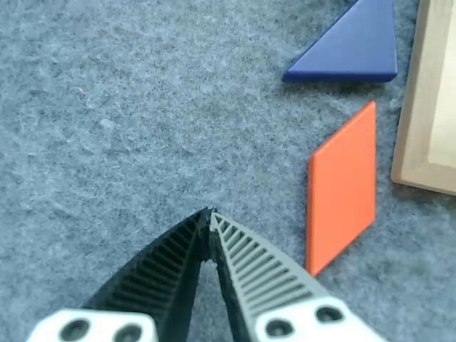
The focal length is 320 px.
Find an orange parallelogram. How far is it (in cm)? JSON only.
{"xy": [340, 201], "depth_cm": 12.7}
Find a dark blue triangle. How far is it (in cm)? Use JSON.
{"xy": [355, 51], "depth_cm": 13.1}
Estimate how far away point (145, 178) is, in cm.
13.5
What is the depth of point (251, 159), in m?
0.136
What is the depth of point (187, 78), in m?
0.139
